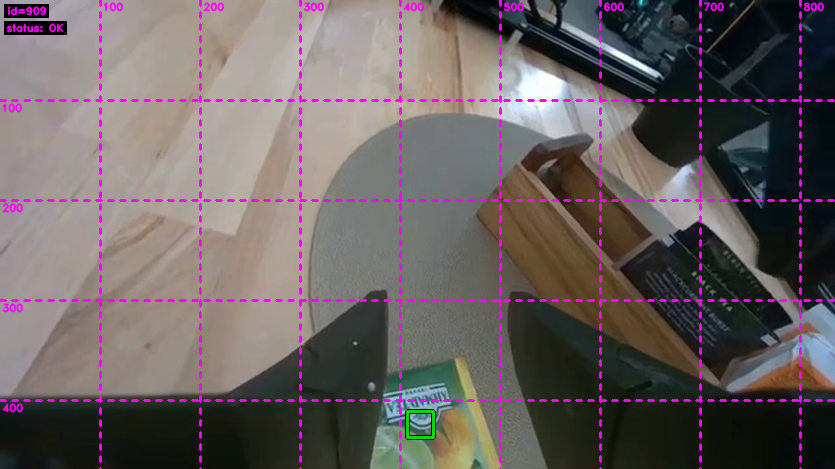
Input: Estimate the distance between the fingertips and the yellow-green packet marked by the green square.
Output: The distance separating the yellow-green packet marked by the green square from the fingertips is 9.2 centimetres.
